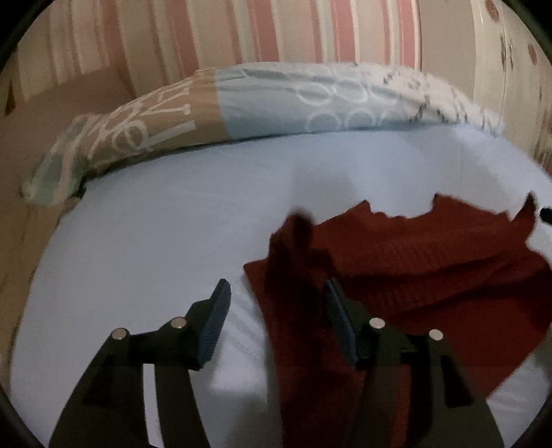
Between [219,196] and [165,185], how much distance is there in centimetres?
15.5

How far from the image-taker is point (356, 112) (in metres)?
0.445

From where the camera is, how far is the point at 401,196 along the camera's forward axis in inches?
11.41

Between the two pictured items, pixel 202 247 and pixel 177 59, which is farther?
pixel 177 59

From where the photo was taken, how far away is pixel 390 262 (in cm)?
15.0

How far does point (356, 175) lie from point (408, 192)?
96mm

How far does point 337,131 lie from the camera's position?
1.581 feet

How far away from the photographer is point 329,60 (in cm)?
105.3

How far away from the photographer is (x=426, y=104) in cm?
42.8

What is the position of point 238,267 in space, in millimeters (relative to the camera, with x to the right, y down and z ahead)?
(-44, 47, 239)

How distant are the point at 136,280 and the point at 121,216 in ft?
0.621

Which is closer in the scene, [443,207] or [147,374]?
[147,374]

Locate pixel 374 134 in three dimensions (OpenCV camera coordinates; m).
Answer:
(0.244, -0.231, 0.457)

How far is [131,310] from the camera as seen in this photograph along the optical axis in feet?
0.665

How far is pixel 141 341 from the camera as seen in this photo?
6.3 centimetres

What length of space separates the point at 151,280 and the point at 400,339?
0.271 meters

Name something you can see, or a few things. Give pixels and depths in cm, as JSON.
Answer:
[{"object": "dark red ribbed knit garment", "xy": [407, 272], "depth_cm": 14.2}, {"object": "light blue bedsheet", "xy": [155, 241], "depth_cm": 28.4}, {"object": "patterned pillow", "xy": [242, 103], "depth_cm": 43.9}]

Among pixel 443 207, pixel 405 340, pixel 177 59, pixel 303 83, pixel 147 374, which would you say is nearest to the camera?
pixel 405 340
